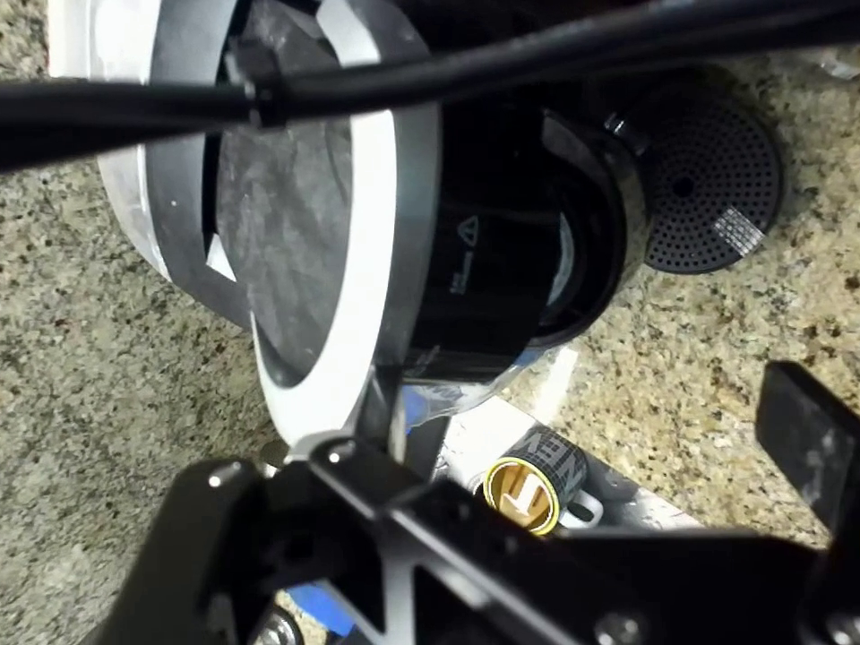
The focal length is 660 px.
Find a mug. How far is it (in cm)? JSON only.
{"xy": [533, 480], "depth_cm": 73.1}
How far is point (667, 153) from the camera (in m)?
0.440
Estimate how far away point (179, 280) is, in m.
0.317
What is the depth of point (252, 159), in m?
0.237
